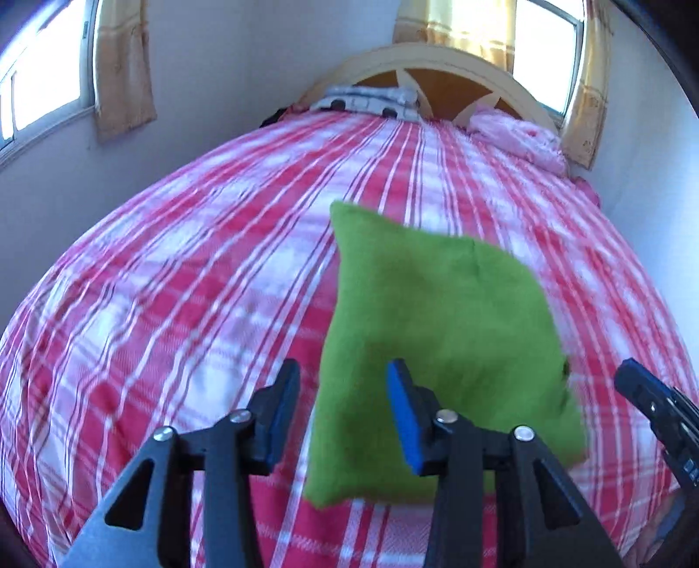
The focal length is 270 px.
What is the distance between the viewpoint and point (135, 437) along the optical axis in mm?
139

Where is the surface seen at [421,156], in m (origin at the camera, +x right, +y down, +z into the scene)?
(0.218, -0.389, 0.637)

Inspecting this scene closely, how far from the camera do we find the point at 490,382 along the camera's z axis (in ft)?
0.467

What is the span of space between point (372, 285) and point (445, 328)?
56mm

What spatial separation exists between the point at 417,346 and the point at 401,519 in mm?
118

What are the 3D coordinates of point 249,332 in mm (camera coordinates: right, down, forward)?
(-82, 30, 224)

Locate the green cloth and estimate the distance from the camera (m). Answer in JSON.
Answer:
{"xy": [436, 350], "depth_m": 0.152}

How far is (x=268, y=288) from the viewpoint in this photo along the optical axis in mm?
262

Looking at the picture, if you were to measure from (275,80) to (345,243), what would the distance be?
184.2cm

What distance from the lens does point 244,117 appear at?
1461mm

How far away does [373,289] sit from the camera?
0.563ft

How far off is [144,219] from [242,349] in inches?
13.27

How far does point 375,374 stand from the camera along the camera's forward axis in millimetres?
135

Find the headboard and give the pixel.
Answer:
(441,66)

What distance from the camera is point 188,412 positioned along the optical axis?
16.6 centimetres

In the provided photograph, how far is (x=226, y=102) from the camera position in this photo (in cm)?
123.4

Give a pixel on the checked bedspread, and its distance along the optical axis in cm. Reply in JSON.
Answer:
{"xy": [174, 306], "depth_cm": 23.4}

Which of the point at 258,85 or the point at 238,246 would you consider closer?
the point at 238,246

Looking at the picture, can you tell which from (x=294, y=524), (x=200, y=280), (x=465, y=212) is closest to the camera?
(x=294, y=524)

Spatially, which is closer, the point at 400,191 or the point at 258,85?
the point at 400,191
